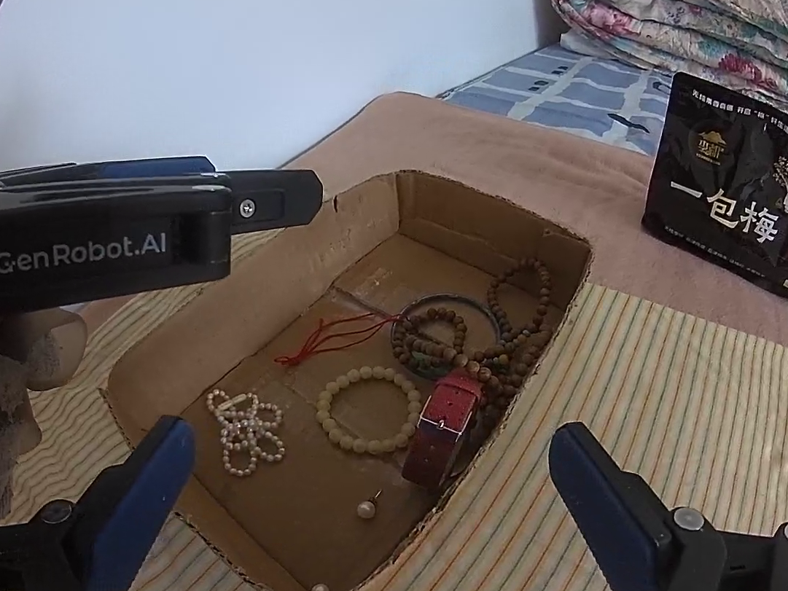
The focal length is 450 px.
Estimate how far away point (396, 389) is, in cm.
26.3
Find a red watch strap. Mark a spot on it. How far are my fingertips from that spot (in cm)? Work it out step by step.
Where the fingertips would meet: pixel (371, 414), depth: about 12.9 cm
Red watch strap: pixel (441, 431), depth: about 18.5 cm
Ahead = object depth - fingertip depth = 18.5 - 12.9 = 5.6 cm
Right of the fingertips: about 3.1 cm
Down from the fingertips: about 2.3 cm
Distance = sqrt(ahead^2 + right^2 + down^2) = sqrt(5.6^2 + 3.1^2 + 2.3^2) = 6.8 cm
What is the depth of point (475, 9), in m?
0.71
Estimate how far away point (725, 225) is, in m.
0.29
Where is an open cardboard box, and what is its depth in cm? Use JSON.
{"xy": [364, 216], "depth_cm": 33.6}
